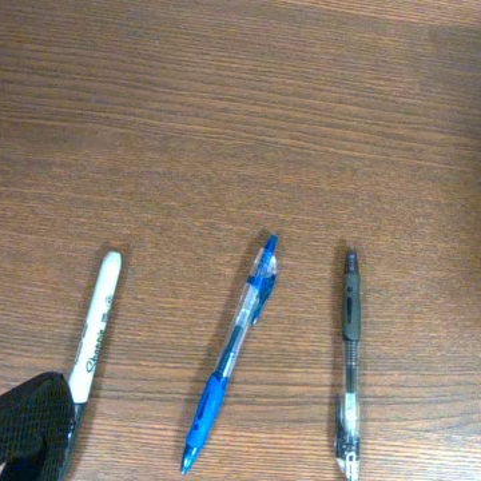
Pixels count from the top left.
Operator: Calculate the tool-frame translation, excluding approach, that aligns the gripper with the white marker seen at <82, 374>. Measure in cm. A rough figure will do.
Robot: left 12; down 10
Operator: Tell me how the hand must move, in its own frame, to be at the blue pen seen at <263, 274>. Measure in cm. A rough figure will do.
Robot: left 2; down 6; forward 16
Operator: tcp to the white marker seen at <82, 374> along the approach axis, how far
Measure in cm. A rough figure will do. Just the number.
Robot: 11
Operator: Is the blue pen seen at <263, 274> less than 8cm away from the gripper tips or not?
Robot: no
